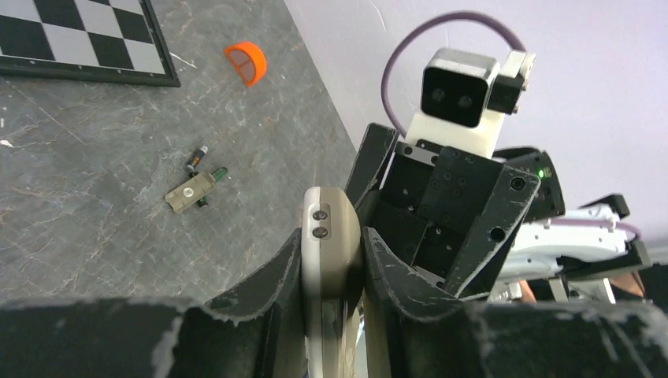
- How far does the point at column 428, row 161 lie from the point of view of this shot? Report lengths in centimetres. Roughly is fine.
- 23 cm
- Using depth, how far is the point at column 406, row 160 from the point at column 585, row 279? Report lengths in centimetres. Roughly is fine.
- 39 cm
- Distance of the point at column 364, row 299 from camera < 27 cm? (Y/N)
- Y
